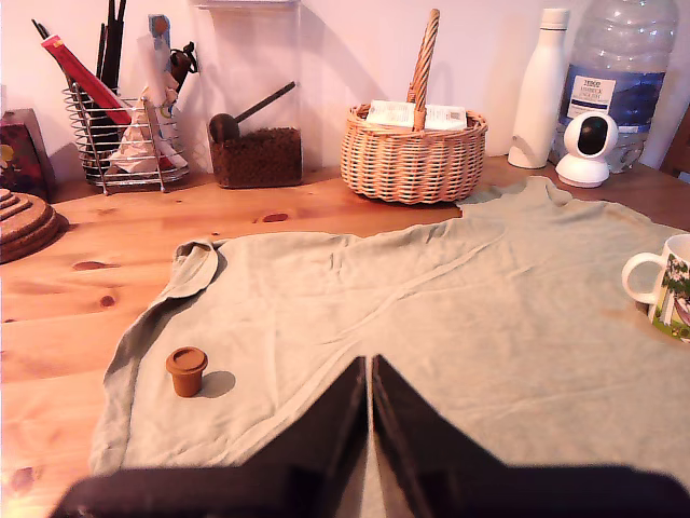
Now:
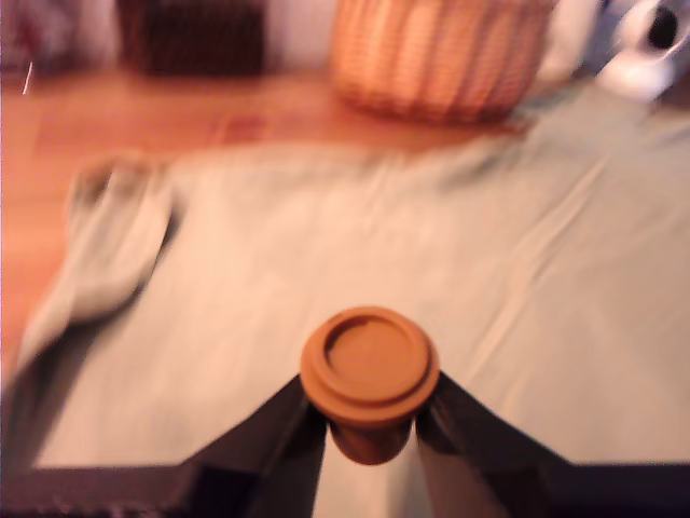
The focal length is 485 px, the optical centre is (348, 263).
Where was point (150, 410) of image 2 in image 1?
[192, 338]
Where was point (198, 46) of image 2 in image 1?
[258, 166]
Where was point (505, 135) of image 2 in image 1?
[447, 217]
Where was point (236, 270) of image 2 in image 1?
[244, 289]
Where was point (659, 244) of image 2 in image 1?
[497, 286]
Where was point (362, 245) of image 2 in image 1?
[314, 280]
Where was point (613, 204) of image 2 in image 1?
[486, 262]
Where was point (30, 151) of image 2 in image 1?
[160, 230]
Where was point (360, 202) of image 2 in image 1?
[324, 258]
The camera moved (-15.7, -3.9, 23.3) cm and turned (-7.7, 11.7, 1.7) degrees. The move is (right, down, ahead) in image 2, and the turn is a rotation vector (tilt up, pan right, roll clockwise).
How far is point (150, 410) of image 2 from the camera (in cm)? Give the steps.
Same point in image 1: (192, 338)
Lens distortion: small
Corrected for the turn = (192, 338) rotated by (7.7, -11.7, -1.7) degrees = (78, 282)
Disparity in y = 282 - 410 = -128 px
Pixels from centre = 282 - 263 = 19 px
Depth = (focal length * move down - pixels from centre * move ahead) / disparity = (485 * (-3.9) - 19 * 23.3) / (-128) = (-1891.5 - 442.7) / (-128) = -2334.2 / (-128) = 18.2 cm
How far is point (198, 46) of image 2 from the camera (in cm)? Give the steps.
Same point in image 1: (258, 166)
Lens distortion: small
Corrected for the turn = (258, 166) rotated by (7.7, -11.7, -1.7) degrees = (140, 92)
Disparity in x = 140 - 198 = -58 px
Pixels from centre = 140 - 348 = -208 px
Depth = (focal length * move right - pixels from centre * move ahead) / disparity = (485 * (-15.7) - (-208) * 23.3) / (-58) = (-7614.5 - (-4846.4)) / (-58) = -2768.1 / (-58) = 47.7 cm
